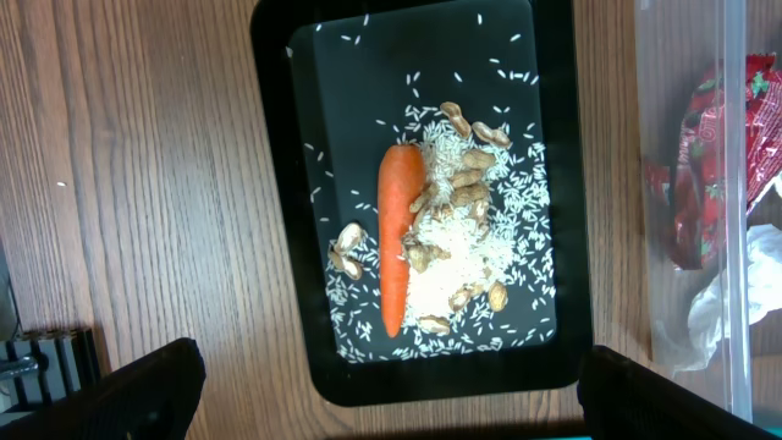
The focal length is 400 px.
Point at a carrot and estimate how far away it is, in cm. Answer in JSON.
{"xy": [403, 170], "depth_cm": 25.5}
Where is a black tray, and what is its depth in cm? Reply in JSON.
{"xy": [535, 367], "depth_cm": 29.5}
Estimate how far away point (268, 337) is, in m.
0.31
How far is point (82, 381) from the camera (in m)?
0.30
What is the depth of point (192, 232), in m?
0.30
